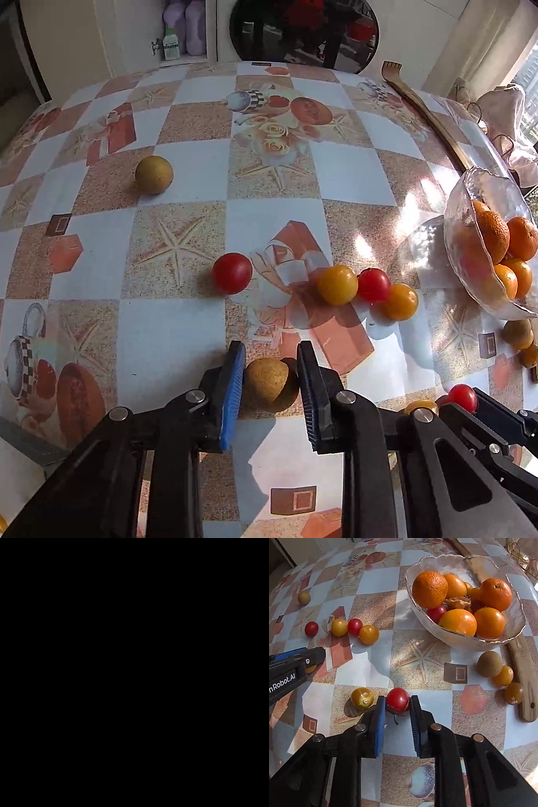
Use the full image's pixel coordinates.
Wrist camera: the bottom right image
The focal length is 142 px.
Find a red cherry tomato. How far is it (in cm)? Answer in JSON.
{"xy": [397, 699], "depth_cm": 11.4}
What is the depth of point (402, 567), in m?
0.196
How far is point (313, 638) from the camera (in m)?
0.179
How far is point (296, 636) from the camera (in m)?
0.189
